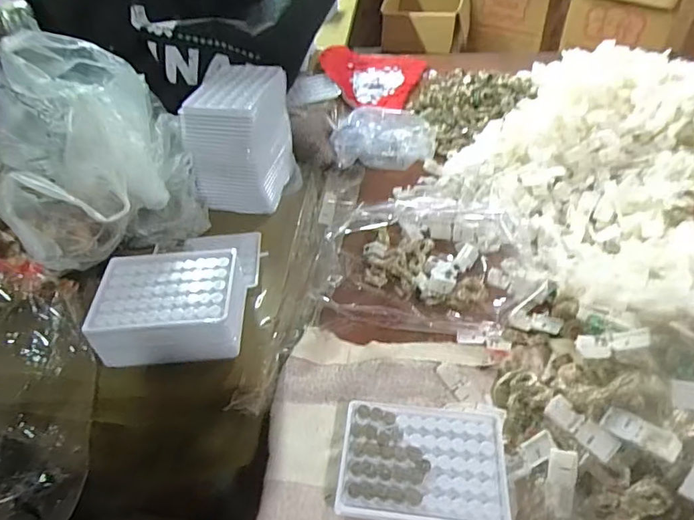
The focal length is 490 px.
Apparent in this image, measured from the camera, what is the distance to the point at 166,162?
0.582 m

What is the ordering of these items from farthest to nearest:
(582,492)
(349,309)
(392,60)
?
(392,60) → (349,309) → (582,492)

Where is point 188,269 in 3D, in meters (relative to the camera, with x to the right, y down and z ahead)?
(-0.162, 0.009, 0.498)

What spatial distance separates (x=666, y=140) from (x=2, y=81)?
0.849m

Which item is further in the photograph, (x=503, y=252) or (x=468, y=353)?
(x=503, y=252)

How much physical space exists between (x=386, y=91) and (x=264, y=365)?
677 millimetres

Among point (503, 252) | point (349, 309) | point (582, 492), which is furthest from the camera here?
point (503, 252)

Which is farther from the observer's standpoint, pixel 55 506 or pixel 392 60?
pixel 392 60

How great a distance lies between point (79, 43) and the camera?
1.638 ft

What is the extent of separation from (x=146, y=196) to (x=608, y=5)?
7.602ft

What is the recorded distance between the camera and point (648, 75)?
782 mm

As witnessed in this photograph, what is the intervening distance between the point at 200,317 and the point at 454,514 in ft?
0.884

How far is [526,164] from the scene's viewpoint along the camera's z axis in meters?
0.715

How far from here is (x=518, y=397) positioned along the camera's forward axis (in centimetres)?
44.7

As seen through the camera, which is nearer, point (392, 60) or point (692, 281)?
point (692, 281)

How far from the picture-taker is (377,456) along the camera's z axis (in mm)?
407

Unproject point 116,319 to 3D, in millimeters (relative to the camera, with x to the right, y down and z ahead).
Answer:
(-216, 56, 455)

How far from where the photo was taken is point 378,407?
436mm

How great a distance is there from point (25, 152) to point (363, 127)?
18.59 inches

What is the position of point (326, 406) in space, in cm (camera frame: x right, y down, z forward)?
(-2.1, 14.3, 48.1)

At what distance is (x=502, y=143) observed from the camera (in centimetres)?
74.5

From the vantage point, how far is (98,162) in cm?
52.0

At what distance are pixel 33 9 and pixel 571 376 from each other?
0.749 meters
